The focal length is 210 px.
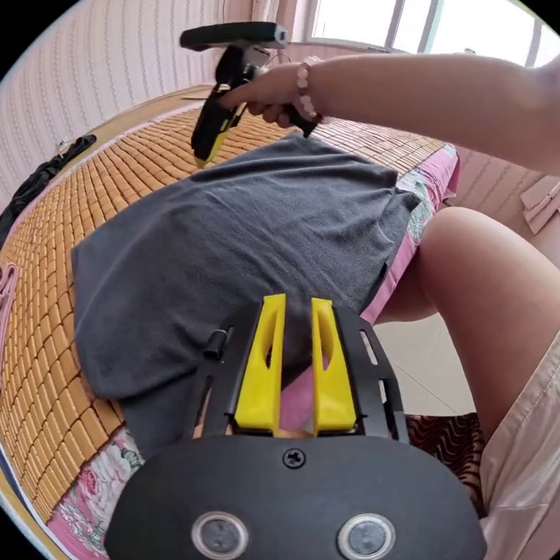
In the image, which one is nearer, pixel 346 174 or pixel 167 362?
pixel 167 362

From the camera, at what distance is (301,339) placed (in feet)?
0.560

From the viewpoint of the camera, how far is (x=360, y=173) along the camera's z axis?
0.300 m

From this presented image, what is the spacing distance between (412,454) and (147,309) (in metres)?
0.216

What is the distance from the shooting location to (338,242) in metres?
0.223

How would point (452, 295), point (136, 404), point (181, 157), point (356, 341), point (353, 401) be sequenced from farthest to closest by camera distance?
point (181, 157), point (452, 295), point (136, 404), point (356, 341), point (353, 401)

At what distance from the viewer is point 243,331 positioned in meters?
0.094

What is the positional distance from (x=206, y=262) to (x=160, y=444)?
0.172m

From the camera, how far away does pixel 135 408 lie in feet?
0.428

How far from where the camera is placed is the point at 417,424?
228 mm

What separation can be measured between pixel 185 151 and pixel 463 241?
527mm

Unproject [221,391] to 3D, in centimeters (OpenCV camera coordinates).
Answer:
(-2.2, 4.0, 6.7)

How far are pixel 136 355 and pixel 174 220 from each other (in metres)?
0.163

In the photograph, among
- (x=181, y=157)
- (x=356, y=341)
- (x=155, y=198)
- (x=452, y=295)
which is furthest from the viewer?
(x=181, y=157)

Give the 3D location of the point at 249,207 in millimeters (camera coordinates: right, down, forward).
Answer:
(-39, -91, 250)

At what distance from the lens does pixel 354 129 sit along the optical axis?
470 mm

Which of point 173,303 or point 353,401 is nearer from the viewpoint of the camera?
point 353,401

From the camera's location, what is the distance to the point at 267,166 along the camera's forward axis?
0.304 metres

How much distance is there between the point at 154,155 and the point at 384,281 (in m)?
0.525

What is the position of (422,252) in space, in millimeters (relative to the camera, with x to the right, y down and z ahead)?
(212, -45, 263)

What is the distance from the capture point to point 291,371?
6.35 inches

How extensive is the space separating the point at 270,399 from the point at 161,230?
24.1 centimetres

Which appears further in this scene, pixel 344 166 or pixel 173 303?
pixel 344 166
